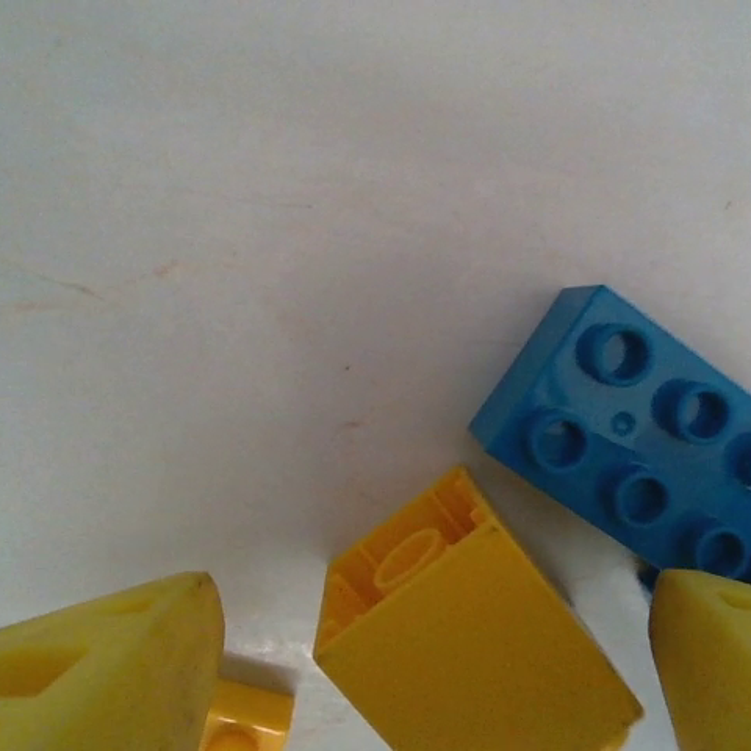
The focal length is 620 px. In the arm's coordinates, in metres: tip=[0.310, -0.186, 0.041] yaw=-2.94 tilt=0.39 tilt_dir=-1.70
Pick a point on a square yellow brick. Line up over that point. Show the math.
Square yellow brick: pixel (446, 637)
Where the gripper would land: (435, 603)
Offset right in the picture ≈ 0.000 m
Offset up in the picture ≈ 0.000 m
Picture right, in the arm's axes = (cos(yaw), sin(yaw)) = (cos(-2.94), sin(-2.94)) = (-0.980, -0.200)
Picture up, in the arm's axes = (-sin(yaw), cos(yaw)) = (0.200, -0.980)
Move = offset right × picture right + offset up × picture up = 0.000 × (-0.980, -0.200) + 0.000 × (0.200, -0.980) = (0.000, 0.000) m
New position = tip + move = (0.310, -0.186) + (0.000, 0.000) = (0.310, -0.186) m
Length of the move = √(0.000² + 0.000²) = 0.000 m
Lined up to begin with (within 0.02 m)? 0.000 < 0.02, so yes
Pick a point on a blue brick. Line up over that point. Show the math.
Blue brick: pixel (609, 415)
Where the gripper would land: (435, 603)
Offset right in the picture ≈ 0.028 m
Offset up in the picture ≈ 0.028 m
Picture right, in the arm's axes = (cos(yaw), sin(yaw)) = (cos(-2.94), sin(-2.94)) = (-0.980, -0.200)
Picture up, in the arm's axes = (-sin(yaw), cos(yaw)) = (0.200, -0.980)
Move = offset right × picture right + offset up × picture up = 0.028 × (-0.980, -0.200) + 0.028 × (0.200, -0.980) = (-0.022, -0.033) m
New position = tip + move = (0.310, -0.186) + (-0.022, -0.033) = (0.288, -0.219) m
Length of the move = √((-0.022)² + (-0.033)²) = 0.040 m
Lined up to begin with (within 0.02 m)? 0.040 ≥ 0.02, so no
